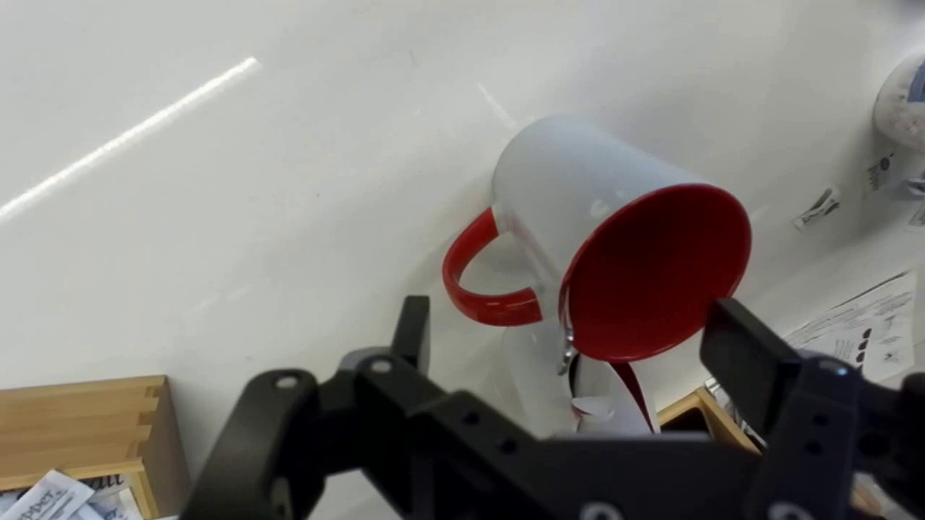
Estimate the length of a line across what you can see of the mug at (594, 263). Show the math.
Physical span ≈ 8.4 cm
Endpoints: (563, 329), (647, 154)
Span in pixels = √((647 − 563)² + (329 − 154)²) = 194 px
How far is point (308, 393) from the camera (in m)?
0.11
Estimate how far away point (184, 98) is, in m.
0.24
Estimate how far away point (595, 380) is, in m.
0.29
